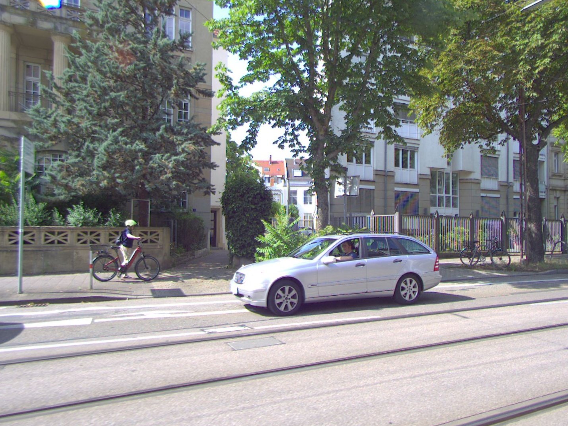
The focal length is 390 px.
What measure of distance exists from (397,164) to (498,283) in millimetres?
16446

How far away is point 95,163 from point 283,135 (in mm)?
6294

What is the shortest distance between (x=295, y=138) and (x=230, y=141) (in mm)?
30330

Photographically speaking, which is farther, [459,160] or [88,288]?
[459,160]

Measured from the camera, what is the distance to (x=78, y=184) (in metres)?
12.3

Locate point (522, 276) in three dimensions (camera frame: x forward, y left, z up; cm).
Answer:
(1283, -772, -197)

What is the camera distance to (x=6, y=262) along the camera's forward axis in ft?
37.8

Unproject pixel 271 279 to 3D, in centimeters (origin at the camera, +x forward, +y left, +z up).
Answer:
(691, 23, -113)

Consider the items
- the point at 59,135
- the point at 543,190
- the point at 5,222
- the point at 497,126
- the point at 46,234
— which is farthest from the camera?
the point at 543,190

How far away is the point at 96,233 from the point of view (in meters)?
13.0

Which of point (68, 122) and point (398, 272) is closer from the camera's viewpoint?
point (398, 272)

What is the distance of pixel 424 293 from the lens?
8880mm

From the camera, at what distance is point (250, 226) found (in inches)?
572

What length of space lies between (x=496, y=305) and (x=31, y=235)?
12.6 m

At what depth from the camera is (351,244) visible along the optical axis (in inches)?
317

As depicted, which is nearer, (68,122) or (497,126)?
(68,122)

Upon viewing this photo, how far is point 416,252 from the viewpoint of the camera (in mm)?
8286

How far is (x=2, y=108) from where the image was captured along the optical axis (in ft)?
49.3

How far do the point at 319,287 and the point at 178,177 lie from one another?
723cm

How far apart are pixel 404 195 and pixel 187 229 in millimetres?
15202

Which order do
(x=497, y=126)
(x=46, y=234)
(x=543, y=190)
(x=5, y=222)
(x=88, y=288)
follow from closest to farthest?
1. (x=88, y=288)
2. (x=5, y=222)
3. (x=46, y=234)
4. (x=497, y=126)
5. (x=543, y=190)

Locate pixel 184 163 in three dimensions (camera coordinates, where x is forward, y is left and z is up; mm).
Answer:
(12963, 3315, 1572)

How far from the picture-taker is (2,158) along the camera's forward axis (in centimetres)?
1366
